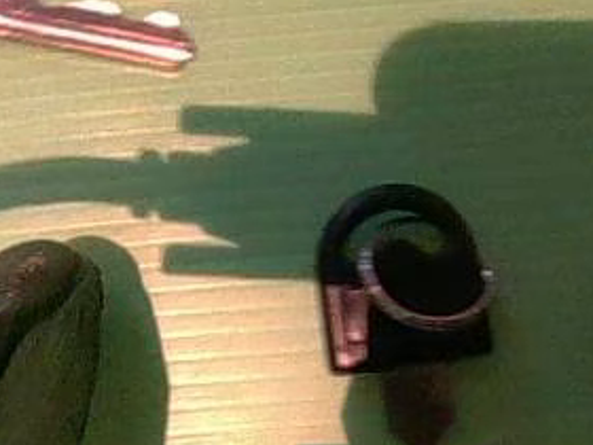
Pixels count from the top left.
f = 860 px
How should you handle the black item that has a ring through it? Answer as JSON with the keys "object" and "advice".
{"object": "black item with a metal ring", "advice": "Grip the solid black part firmly but gently, and keep the loose ring from snagging on your fingers."}
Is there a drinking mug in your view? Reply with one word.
No
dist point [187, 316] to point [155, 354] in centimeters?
0.6 centimetres
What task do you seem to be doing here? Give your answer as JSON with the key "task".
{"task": "reaching toward a small black object with a metal ring, probably to pick it up"}
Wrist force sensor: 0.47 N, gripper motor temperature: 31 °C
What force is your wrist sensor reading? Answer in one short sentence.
My wrist force sensor reads 0.47 N.
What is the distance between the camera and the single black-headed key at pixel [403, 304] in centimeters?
10.1 centimetres
